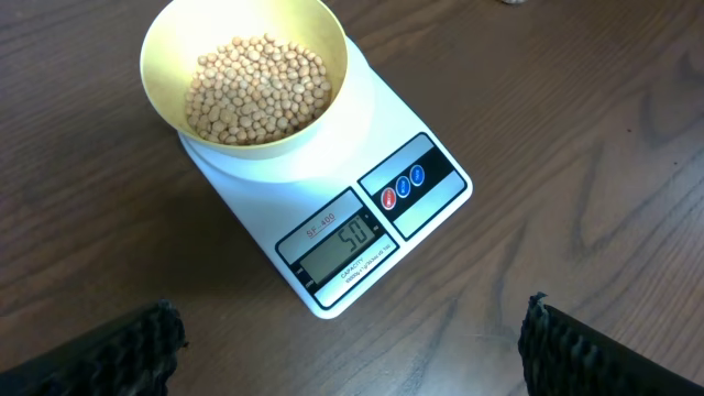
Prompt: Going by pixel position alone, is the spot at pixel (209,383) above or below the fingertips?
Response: Below.

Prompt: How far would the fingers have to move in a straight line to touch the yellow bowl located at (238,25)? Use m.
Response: Approx. 0.236 m.

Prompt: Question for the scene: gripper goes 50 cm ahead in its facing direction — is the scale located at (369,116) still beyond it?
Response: No.

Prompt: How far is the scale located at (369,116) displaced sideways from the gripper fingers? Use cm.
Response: Right 1.0 cm.

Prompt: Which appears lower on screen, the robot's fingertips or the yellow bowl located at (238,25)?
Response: The robot's fingertips.

